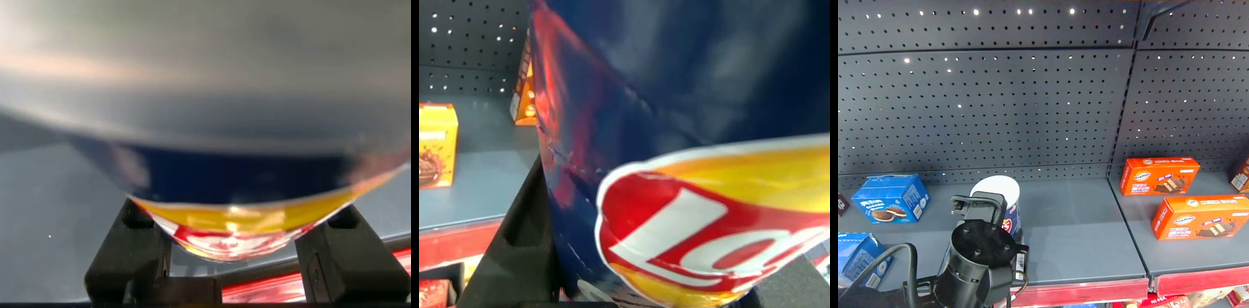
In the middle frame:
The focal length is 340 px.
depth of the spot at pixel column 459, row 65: 524 mm
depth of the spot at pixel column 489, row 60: 543 mm
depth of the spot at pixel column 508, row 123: 541 mm
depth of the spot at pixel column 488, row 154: 469 mm
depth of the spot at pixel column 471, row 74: 542 mm
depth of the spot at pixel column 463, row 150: 457 mm
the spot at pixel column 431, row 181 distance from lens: 381 mm
